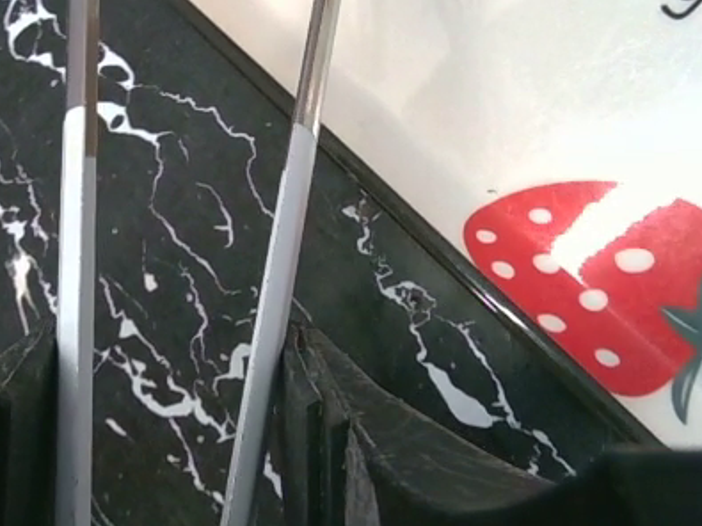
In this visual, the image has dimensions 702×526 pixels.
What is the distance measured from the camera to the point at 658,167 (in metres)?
0.24

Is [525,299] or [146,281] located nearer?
[525,299]

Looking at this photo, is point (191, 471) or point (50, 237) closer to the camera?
point (191, 471)

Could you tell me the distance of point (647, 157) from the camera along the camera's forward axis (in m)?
0.24

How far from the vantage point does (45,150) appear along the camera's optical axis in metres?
0.31

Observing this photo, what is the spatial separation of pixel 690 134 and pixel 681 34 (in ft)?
0.09

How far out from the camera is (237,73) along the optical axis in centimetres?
28.2

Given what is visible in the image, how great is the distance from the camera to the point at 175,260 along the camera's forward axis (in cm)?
28.8

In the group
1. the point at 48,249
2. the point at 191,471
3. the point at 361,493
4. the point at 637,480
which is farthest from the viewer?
the point at 48,249

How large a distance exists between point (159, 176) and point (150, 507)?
0.420ft

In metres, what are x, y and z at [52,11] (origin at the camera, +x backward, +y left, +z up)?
(-0.308, 0.126, 0.107)

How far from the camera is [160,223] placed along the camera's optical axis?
0.29m

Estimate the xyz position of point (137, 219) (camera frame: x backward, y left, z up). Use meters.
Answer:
(-0.294, 0.084, 0.017)

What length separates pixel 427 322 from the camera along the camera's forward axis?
0.26 meters

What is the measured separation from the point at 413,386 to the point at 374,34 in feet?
0.39

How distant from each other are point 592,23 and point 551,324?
0.296 feet

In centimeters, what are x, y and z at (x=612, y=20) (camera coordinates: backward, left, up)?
(-24.2, -7.5, 7.2)

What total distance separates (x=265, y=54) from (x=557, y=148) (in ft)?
0.33

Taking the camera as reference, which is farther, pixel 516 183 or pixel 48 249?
pixel 48 249

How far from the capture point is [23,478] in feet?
0.34

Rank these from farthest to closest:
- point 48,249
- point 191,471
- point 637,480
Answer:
point 48,249 > point 191,471 > point 637,480

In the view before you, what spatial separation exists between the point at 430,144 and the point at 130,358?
13.9 centimetres

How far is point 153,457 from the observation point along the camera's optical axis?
28.9 centimetres
